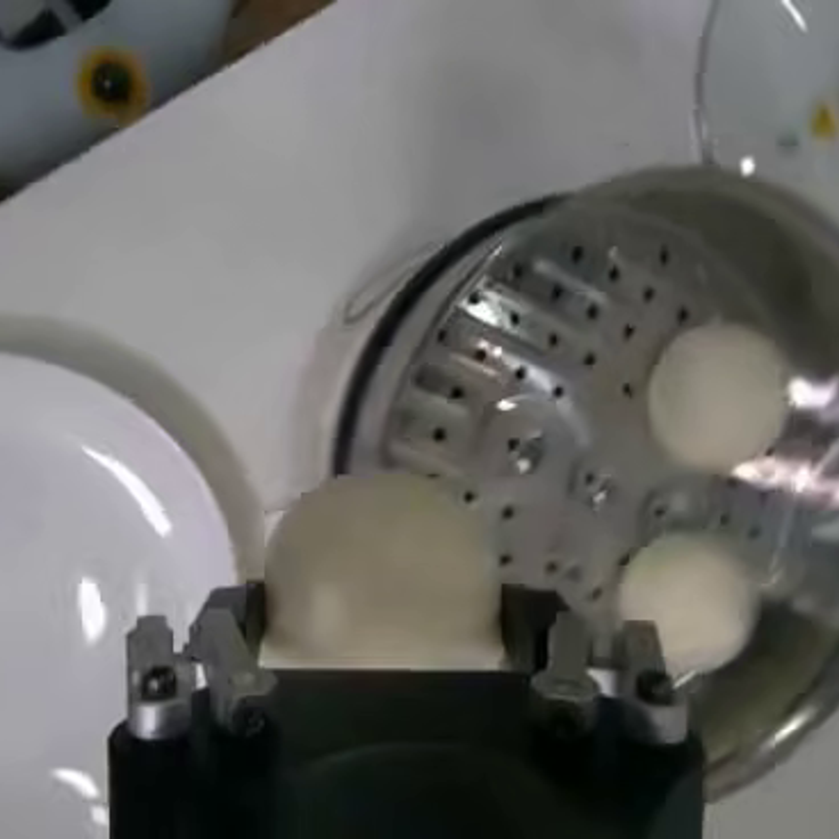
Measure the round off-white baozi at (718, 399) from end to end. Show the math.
Physical size ≈ 7.7 cm
Edges: (718, 324), (718, 470)
Size in the image = 470 - 324 = 146 px
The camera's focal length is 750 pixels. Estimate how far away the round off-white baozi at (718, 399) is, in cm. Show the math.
Depth = focal length × physical size / size in the image = 750 × 7.7 / 146 = 39.6 cm
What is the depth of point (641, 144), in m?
0.562
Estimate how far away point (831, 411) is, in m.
0.413
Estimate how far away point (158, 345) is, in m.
0.478
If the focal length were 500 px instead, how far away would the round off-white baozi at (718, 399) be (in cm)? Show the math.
Depth = focal length × physical size / size in the image = 500 × 7.7 / 146 = 26.4 cm
